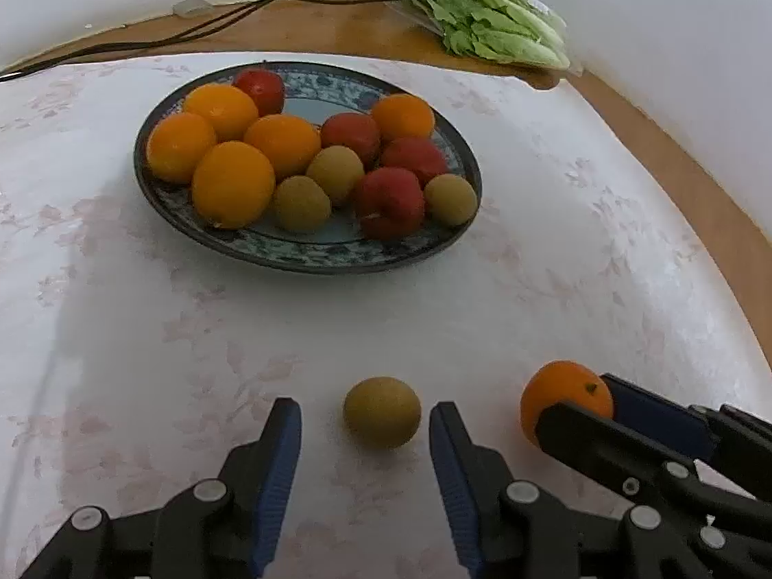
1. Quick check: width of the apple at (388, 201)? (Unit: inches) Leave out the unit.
1.1
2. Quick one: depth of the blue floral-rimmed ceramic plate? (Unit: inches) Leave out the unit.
9.5
